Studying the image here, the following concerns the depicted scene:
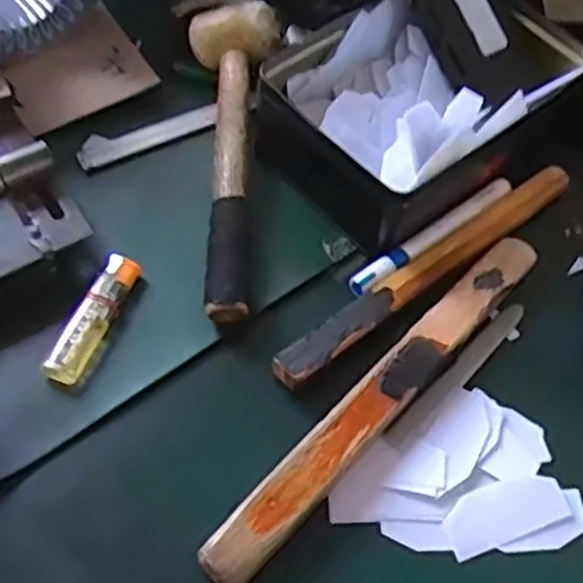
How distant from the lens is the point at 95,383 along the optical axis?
0.441 meters

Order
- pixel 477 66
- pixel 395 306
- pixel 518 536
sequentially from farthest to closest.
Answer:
pixel 477 66
pixel 395 306
pixel 518 536

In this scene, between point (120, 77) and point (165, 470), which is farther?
point (120, 77)

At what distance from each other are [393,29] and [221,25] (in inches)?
5.10

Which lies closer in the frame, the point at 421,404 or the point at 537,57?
the point at 421,404

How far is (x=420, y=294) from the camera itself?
1.530ft

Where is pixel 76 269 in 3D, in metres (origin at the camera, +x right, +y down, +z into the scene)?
(-0.134, -0.014, 0.469)

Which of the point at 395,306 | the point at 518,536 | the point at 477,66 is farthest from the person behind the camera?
the point at 477,66

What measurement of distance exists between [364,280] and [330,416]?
9.8 centimetres

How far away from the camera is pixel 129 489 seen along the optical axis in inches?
15.81

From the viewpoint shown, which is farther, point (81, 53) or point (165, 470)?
point (81, 53)

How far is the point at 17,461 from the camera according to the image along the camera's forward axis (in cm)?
41.1

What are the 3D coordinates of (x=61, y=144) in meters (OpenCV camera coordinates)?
(-0.162, -0.104, 0.528)

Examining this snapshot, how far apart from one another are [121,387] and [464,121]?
0.276 metres

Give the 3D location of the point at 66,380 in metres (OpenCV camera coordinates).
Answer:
(-0.128, 0.050, 0.434)

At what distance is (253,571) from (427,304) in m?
0.187

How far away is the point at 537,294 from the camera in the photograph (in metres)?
0.490

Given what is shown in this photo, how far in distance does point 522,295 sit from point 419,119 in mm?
133

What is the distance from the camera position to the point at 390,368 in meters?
0.431

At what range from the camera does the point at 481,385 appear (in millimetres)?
450

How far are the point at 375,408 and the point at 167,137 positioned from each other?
259 millimetres

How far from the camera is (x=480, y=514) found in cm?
40.8

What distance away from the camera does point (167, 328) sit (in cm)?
45.5
